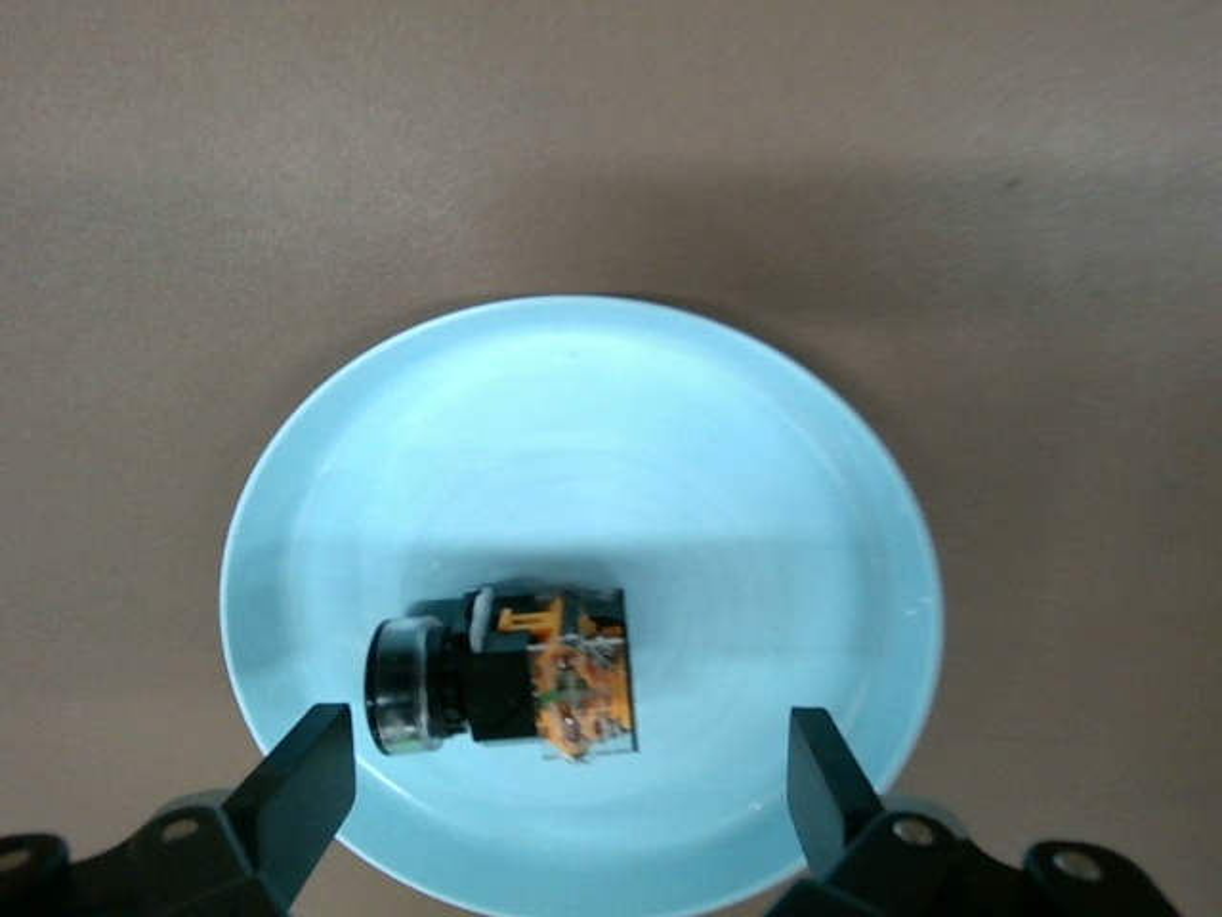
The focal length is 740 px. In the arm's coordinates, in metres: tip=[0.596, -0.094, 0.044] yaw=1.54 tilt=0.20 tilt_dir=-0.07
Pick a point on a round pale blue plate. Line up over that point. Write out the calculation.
Round pale blue plate: pixel (587, 440)
Spot straight below the gripper: (575, 697)
Gap right in the picture ≈ 0.003 m
Gap up in the picture ≈ 0.059 m
Picture right, in the arm's axes = (cos(yaw), sin(yaw)) = (cos(1.54), sin(1.54)) = (0.031, 1.000)
Picture up, in the arm's axes = (-sin(yaw), cos(yaw)) = (-1.000, 0.031)
Move = gap right × picture right + gap up × picture up = 0.003 × (0.031, 1.000) + 0.059 × (-1.000, 0.031) = (-0.059, 0.005) m
Target = tip + move = (0.596, -0.094) + (-0.059, 0.005) = (0.537, -0.089) m
Distance to move = √((-0.059)² + 0.005²) = 0.059 m
Lined up to begin with (within 0.02 m)? 0.059 ≥ 0.02, so no
